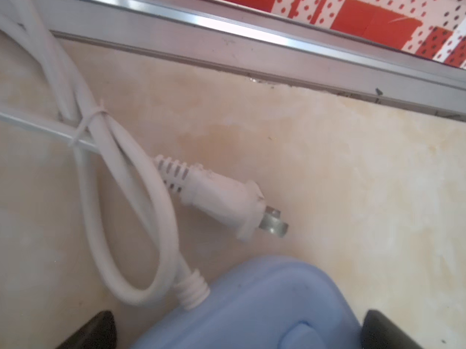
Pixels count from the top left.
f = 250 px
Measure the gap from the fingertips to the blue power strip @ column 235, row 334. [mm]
16 mm

